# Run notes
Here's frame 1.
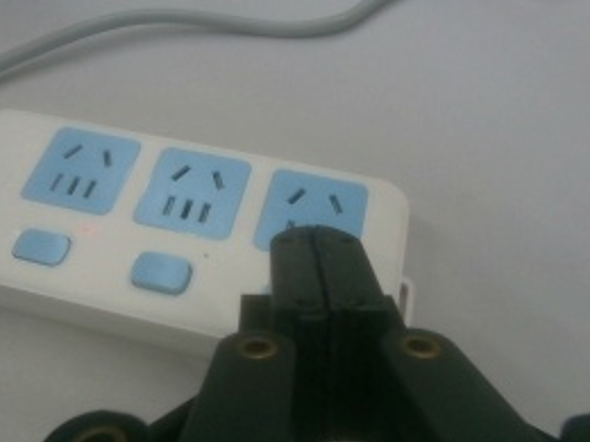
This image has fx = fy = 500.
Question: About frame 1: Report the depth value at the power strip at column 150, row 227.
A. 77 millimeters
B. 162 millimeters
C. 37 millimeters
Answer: B

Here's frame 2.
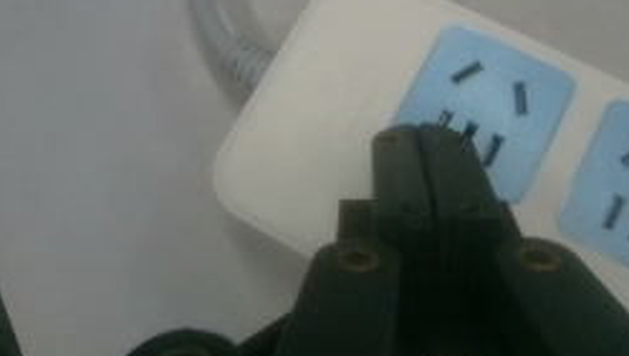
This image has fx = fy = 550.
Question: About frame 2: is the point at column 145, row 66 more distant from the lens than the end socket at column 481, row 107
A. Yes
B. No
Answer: A

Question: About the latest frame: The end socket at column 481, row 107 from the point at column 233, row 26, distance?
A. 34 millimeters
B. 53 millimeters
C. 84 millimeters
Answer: C

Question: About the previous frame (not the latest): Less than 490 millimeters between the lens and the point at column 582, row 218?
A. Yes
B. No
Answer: A

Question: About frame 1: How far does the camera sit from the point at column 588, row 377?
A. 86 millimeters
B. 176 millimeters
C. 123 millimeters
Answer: B

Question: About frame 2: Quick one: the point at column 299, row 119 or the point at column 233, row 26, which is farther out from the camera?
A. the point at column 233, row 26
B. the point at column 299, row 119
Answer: A

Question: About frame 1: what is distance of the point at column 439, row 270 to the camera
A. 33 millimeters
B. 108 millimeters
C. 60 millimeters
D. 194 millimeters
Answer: D

